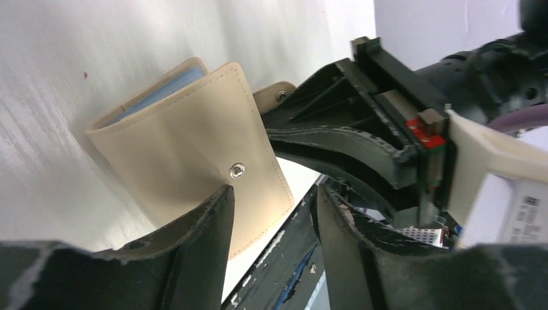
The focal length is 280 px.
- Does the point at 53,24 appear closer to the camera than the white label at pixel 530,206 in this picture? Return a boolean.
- False
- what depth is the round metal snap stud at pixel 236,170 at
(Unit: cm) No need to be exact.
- 14 centimeters.
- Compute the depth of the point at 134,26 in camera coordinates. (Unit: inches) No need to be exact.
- 5 inches.
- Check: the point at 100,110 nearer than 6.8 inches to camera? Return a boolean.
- True
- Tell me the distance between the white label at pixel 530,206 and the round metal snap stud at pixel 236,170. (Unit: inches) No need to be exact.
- 5 inches.
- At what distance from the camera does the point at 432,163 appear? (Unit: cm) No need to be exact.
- 12 centimeters.
